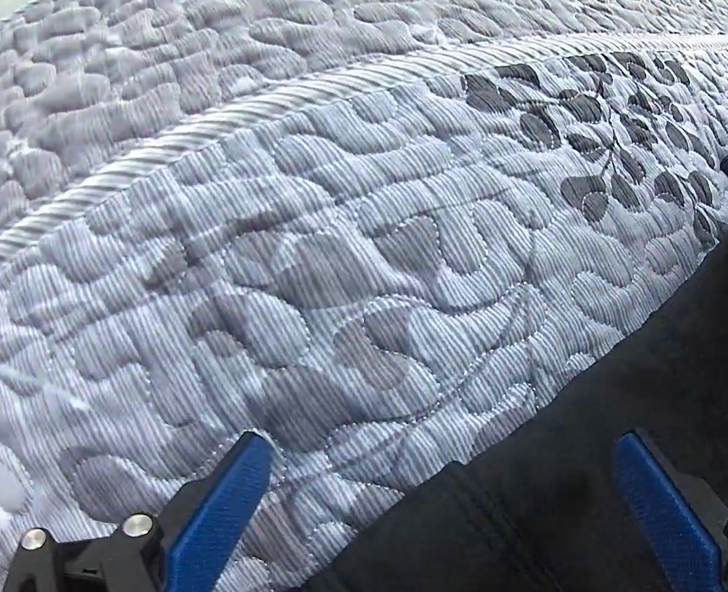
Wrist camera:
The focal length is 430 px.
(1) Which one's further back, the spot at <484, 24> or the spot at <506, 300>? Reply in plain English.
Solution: The spot at <484, 24>, I'd say.
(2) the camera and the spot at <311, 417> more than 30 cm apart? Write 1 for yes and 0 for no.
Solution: 0
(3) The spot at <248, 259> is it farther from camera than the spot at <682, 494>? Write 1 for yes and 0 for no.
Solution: 1
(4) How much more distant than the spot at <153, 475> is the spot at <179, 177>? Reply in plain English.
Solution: Estimated 2.8 cm.
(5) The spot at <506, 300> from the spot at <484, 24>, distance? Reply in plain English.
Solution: About 15.3 cm, straight-line.
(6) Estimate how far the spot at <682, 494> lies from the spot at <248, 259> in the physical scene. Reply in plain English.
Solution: Somewhere around 13.6 cm.
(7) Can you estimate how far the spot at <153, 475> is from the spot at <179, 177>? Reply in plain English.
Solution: approx 9.8 cm
